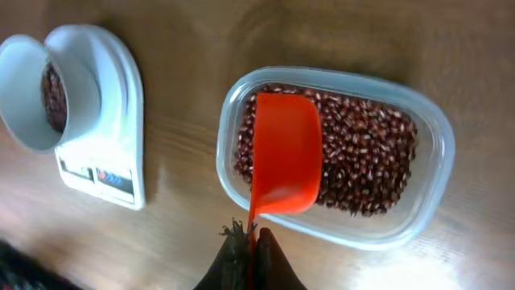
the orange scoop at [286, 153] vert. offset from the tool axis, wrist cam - up 2.7 centimeters
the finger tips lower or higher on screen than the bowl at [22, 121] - lower
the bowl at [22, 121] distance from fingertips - 35.7 centimeters
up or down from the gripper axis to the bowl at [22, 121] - down
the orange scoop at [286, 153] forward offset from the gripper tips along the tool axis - 1.7 centimeters
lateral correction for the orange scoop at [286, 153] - right
